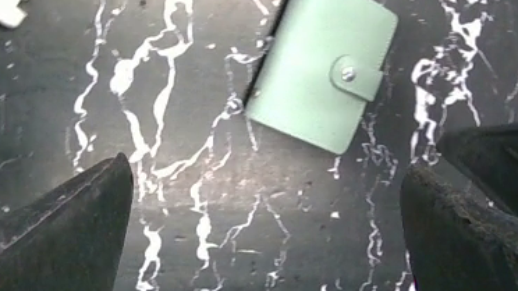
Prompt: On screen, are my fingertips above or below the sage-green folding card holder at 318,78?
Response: Below.

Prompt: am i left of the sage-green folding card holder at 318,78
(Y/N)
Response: Y.

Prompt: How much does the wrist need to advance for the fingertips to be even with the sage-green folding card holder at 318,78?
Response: Approx. 16.1 cm.

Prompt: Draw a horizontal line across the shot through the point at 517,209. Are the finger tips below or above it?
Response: Above.

